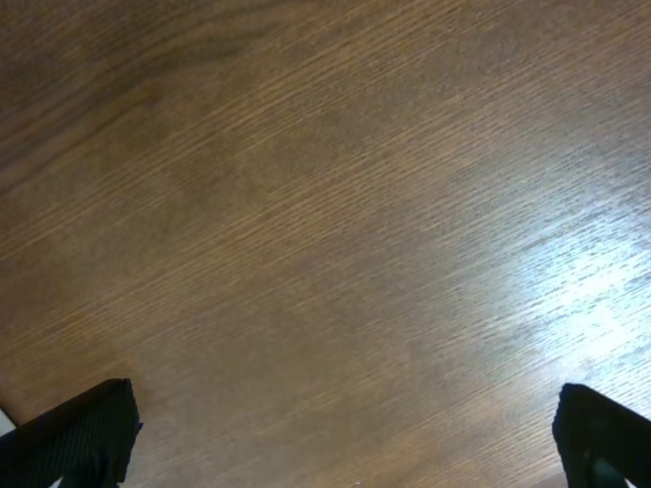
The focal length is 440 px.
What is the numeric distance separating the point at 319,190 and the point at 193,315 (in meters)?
0.096

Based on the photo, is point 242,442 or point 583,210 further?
point 242,442

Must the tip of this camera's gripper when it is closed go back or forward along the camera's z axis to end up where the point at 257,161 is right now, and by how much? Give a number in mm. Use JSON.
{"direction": "forward", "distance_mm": 122}

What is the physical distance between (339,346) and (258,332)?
45 millimetres

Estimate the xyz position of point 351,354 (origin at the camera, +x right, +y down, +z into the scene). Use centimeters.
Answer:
(1.5, 6.1, 24.2)

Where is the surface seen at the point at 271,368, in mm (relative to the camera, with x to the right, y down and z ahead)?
(-29, 69, 246)

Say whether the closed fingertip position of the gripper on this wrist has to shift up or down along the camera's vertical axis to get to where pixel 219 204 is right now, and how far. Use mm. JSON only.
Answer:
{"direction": "up", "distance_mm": 55}

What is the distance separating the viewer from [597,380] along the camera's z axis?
0.243 m

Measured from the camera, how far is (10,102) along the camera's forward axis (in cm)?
21.3

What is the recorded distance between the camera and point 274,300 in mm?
235

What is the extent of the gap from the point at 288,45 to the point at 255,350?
6.17 inches

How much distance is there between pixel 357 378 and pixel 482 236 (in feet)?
0.340

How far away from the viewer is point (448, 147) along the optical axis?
212 mm

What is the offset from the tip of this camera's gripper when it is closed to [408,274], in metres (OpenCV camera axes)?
(0.040, -0.018, 0.135)

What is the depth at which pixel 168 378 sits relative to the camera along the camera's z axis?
249 millimetres

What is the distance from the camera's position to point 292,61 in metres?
0.204

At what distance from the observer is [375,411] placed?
0.825 ft

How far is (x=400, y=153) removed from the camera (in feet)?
0.702

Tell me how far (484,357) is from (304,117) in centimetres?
16.1

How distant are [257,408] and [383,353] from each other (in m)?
0.079

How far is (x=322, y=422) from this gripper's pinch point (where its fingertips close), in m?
0.173

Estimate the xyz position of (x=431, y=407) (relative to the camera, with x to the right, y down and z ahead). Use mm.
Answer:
(61, 94, 250)

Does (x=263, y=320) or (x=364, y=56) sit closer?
(x=364, y=56)

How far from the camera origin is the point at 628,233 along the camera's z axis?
221mm

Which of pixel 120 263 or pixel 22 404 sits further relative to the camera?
pixel 22 404
